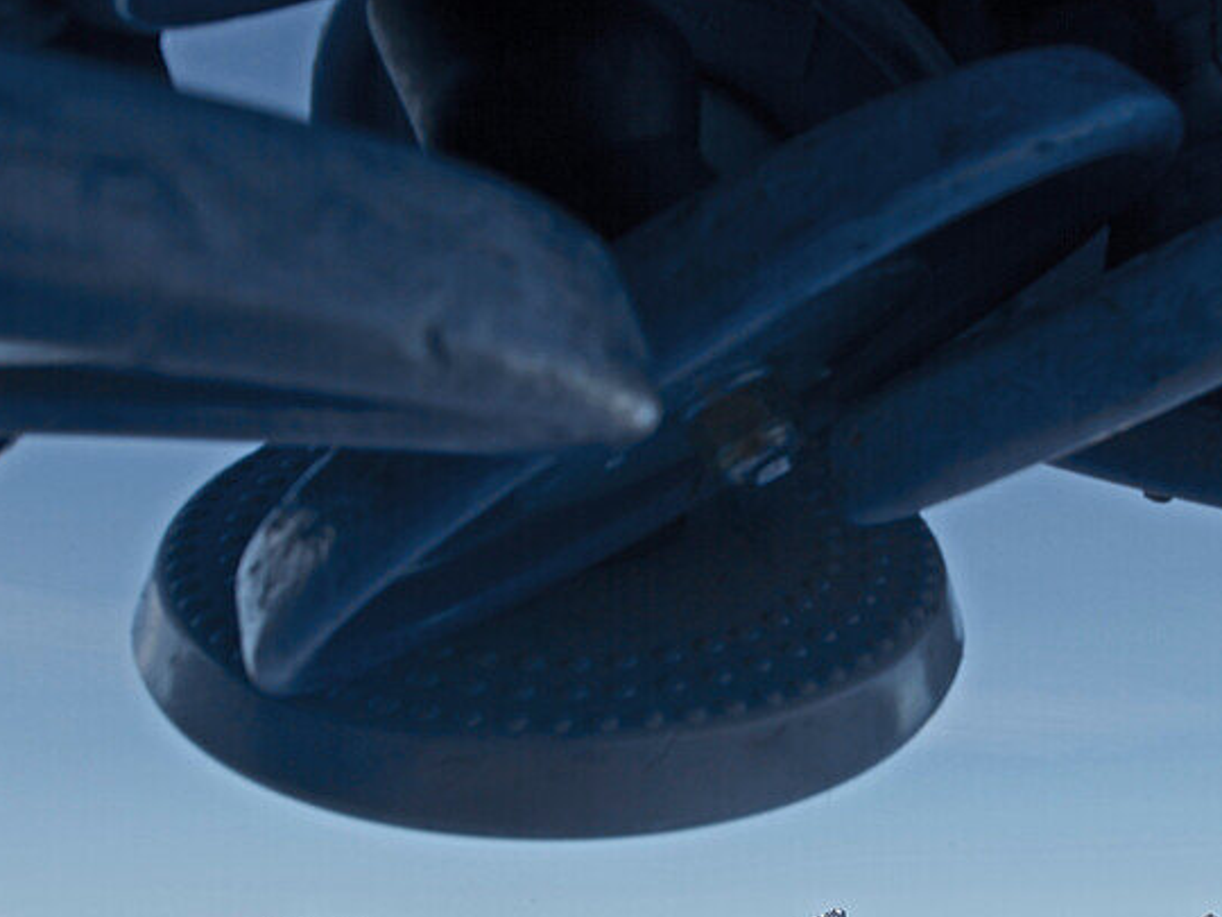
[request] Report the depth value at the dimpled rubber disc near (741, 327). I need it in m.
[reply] It's about 0.617 m away.
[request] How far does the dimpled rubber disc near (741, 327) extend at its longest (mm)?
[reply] Roughly 303 mm at its longest.
